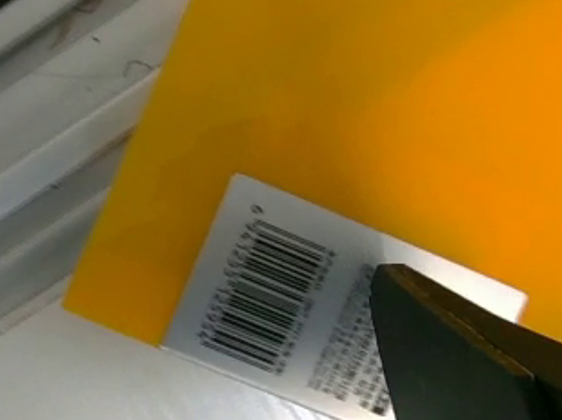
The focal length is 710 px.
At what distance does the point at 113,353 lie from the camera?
16.6 centimetres

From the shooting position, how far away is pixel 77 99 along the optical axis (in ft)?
0.575

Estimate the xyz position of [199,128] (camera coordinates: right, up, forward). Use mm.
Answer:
(-18, 17, 150)

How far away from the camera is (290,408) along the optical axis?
0.570 ft

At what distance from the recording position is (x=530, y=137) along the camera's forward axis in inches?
6.38

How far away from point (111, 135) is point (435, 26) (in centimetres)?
7.8

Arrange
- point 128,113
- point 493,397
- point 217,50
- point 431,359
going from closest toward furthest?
point 493,397, point 431,359, point 217,50, point 128,113

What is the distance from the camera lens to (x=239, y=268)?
0.499 feet

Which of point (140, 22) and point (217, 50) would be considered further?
point (140, 22)

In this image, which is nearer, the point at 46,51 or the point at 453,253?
the point at 453,253

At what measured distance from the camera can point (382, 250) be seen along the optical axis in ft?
0.511

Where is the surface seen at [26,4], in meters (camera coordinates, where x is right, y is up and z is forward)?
(-0.069, 0.056, 0.186)

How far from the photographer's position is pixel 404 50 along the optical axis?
0.509 ft

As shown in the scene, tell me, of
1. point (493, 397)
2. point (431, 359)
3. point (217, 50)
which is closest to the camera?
point (493, 397)

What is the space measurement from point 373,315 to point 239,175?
0.133 feet

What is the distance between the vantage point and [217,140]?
15.0cm

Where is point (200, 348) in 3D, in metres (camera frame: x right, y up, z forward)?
(-0.017, -0.030, 0.153)

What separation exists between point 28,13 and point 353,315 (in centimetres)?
11.7

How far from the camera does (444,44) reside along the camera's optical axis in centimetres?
15.6

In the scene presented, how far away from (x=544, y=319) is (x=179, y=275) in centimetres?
8.2

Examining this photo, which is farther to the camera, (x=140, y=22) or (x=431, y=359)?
(x=140, y=22)
